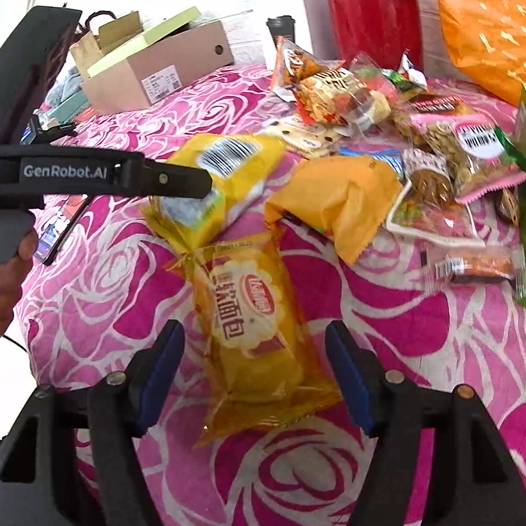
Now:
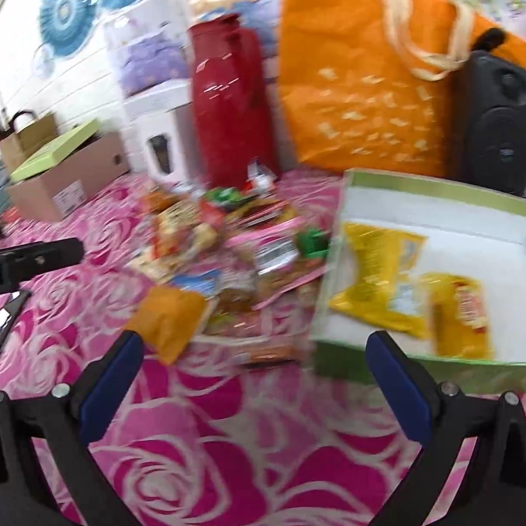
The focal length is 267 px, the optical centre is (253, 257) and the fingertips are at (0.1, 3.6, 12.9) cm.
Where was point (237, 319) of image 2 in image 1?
[433, 212]
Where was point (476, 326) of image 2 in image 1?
out of view
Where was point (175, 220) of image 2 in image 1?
[331, 85]
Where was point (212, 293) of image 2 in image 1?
[402, 173]
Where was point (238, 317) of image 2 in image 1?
[433, 210]
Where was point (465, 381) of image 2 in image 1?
out of view
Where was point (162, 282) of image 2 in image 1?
[317, 155]
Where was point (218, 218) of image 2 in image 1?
[391, 91]
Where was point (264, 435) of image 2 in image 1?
[470, 380]
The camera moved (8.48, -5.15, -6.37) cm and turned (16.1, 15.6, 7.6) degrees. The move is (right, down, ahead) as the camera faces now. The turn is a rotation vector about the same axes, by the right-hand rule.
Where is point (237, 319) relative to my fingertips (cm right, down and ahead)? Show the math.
Same point in image 1: (433, 212)
Lens distortion: too large to triangulate
Estimated depth ≈ 22.7 cm
Right of the camera = (x - centre x) × depth / focal length = (237 - 253) × 22.7 / 267 = -1.4 cm
Down from the camera = (y - centre y) × depth / focal length = (319 - 257) × 22.7 / 267 = 5.3 cm
From the fingertips = (right, down, depth) - fingertips = (-1.4, 5.3, 22.7) - (0.1, 3.6, 12.9) = (-1.5, 1.7, 9.8) cm
Would closing now pinch that exact spot? no
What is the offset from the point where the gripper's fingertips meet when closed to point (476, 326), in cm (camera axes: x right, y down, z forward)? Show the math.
Same point in image 1: out of view, so can't triangulate
Estimated depth ≈ 14.1 cm
Right of the camera ≈ 16.7 cm
Down from the camera ≈ 5.1 cm
From the fingertips = (right, down, depth) - fingertips = (16.7, 5.1, 14.1) - (0.1, 3.6, 12.9) = (16.6, 1.5, 1.2) cm
Would closing now pinch that exact spot? no
